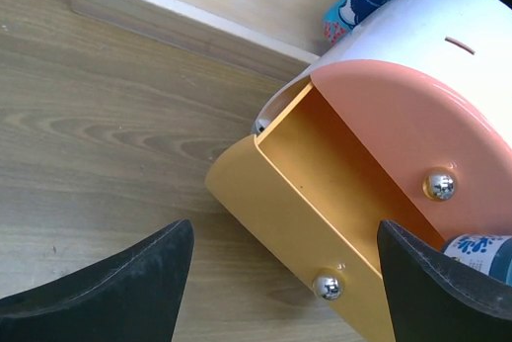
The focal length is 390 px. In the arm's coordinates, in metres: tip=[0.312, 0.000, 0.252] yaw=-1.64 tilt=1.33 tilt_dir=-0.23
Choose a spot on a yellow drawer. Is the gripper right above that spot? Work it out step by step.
Yellow drawer: pixel (279, 211)
Spot straight below the gripper: (147, 294)
Error right in the picture: about 0.044 m
Error up in the picture: about 0.040 m
Picture right, in the arm's axes = (cos(yaw), sin(yaw)) = (cos(-1.64), sin(-1.64)) = (-0.069, -0.998)
Picture up, in the arm's axes = (-sin(yaw), cos(yaw)) = (0.998, -0.069)
Move = error right * picture right + error up * picture up = 0.044 * (-0.069, -0.998) + 0.040 * (0.998, -0.069) = (0.037, -0.047) m
New position = tip + move = (0.312, 0.000) + (0.037, -0.047) = (0.349, -0.047) m
Length of the move = sqrt(0.037^2 + (-0.047)^2) = 0.060 m
Lined up (within 0.02 m)? 0.060 >= 0.02, so no
